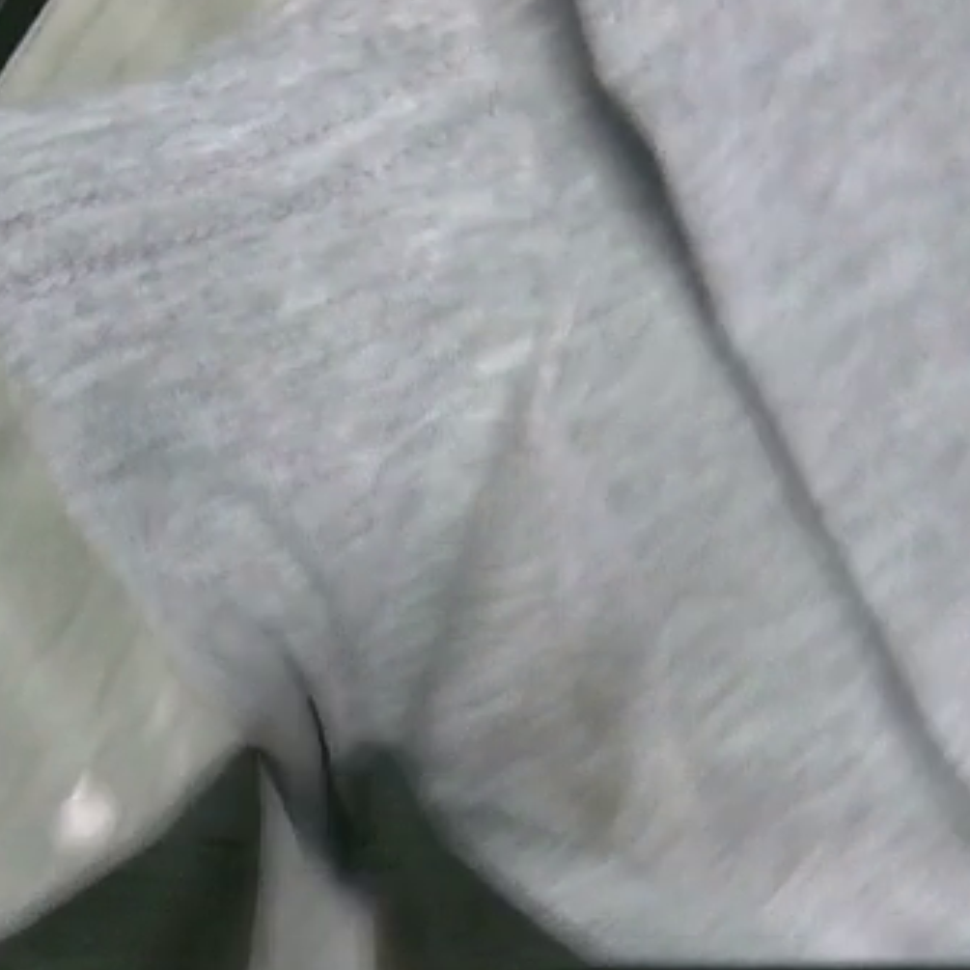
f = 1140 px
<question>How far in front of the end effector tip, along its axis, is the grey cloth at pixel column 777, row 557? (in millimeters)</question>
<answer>25</answer>
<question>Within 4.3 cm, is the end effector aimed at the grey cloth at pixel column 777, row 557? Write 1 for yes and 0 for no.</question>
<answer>0</answer>
